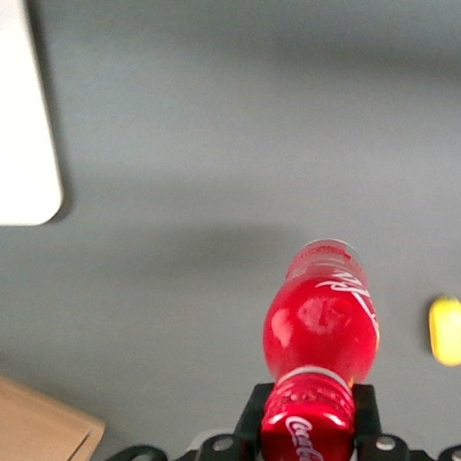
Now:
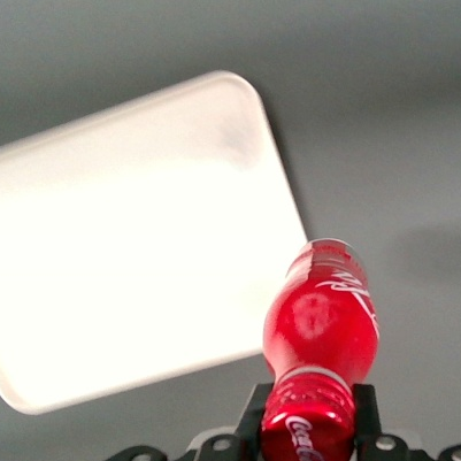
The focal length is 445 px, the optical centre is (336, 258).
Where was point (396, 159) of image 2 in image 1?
[145, 91]
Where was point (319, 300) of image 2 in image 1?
moved
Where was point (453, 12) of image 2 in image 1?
out of view
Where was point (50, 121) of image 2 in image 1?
out of view
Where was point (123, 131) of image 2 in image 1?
out of view
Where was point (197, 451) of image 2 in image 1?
on the gripper
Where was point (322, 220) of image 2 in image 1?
[70, 125]
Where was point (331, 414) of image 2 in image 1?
moved
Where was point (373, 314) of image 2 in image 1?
moved
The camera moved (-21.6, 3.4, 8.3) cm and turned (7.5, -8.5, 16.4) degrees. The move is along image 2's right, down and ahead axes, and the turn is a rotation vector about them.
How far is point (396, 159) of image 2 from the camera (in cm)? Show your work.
Match in image 1: (145, 91)
Lens distortion: small
Corrected for the turn = (145, 91) rotated by (-7.5, 8.5, -16.4) degrees = (195, 207)
Parallax in x = 195 - 396 = -201 px
Pixels from centre = 195 - 336 = -141 px
Depth = (focal length * move right - pixels from centre * move ahead) / parallax = (445 * (-21.6) - (-141) * 8.3) / (-201) = (-9612 - (-1170.3)) / (-201) = -8441.7 / (-201) = 42.0 cm
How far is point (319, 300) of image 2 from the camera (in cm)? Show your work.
Match in image 1: it moved, so can't triangulate
Depth by eye: about 16.4 cm
